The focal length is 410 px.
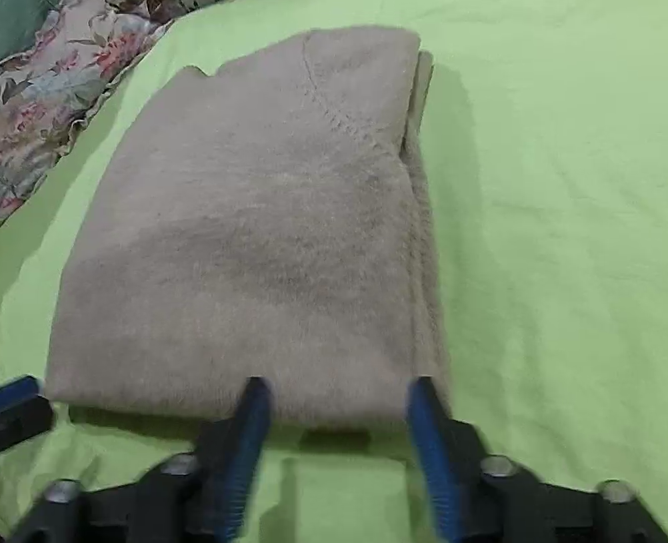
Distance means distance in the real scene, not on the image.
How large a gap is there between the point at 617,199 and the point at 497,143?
7.6 centimetres

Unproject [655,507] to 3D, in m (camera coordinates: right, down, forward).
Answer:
(0.115, 0.083, 0.095)

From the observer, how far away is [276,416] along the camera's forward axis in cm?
15.0

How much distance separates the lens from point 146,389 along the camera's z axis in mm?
172

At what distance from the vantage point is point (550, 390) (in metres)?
0.141

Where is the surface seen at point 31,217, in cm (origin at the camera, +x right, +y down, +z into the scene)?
(-42.1, -7.9, 45.7)

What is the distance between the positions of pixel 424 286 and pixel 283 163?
0.094m

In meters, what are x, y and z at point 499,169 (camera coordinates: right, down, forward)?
(0.089, -0.055, 0.206)

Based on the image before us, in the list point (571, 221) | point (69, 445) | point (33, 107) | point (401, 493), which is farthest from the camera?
point (33, 107)

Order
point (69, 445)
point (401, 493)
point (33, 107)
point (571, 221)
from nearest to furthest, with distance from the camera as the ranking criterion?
point (401, 493) < point (571, 221) < point (69, 445) < point (33, 107)

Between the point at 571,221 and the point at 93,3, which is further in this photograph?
the point at 93,3

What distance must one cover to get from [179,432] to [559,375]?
0.590ft

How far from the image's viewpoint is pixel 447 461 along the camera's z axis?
79 mm

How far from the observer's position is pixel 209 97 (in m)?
0.275

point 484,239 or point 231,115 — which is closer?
point 484,239

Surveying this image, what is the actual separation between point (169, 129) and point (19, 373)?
24.7 centimetres

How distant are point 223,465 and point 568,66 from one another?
0.305m

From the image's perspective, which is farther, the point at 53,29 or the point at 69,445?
the point at 53,29

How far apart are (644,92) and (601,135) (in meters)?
0.060

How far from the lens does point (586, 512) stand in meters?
0.062

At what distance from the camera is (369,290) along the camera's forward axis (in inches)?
6.06

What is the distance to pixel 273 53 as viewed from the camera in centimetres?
29.1

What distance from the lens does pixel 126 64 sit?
54.9 centimetres
